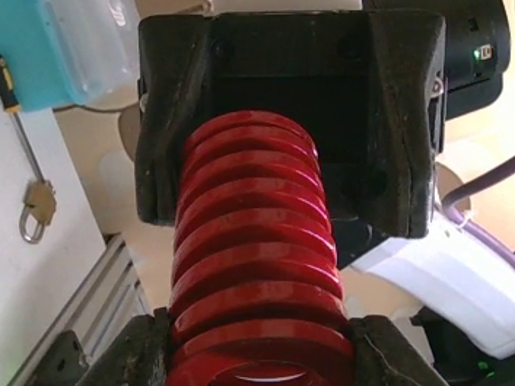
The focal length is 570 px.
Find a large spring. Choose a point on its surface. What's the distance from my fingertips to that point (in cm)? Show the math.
Where the fingertips would meet: pixel (267, 347), depth ≈ 9.5 cm
Large spring: pixel (261, 363), depth ≈ 8.4 cm
Forward = object depth − fingertip depth = 8.4 − 9.5 = -1.1 cm
Right of the fingertips ≈ -0.1 cm
Down from the fingertips ≈ -0.2 cm
Distance = √(forward² + right² + down²) = √((-1.1)² + (-0.1)² + (-0.2)²) = 1.1 cm
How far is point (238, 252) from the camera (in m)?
0.092
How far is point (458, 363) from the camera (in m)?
0.426
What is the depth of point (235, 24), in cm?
17.2
